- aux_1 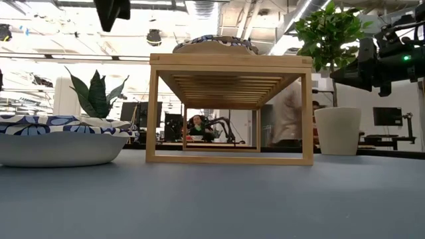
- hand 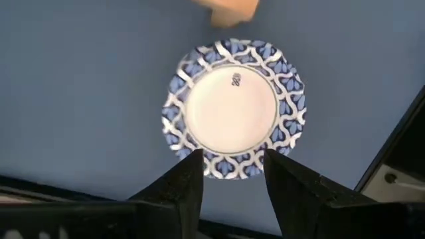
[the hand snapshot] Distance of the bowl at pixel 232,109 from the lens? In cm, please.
29.0
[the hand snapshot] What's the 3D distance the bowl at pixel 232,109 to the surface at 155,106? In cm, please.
11.5
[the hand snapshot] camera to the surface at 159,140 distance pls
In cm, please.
33.4
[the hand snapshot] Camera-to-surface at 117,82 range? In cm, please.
30.1
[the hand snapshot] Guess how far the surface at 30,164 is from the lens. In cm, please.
32.7
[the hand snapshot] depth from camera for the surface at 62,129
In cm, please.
31.4
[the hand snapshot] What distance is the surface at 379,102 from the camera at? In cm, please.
34.9
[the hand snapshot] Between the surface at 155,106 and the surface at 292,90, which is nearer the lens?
surface at 292,90
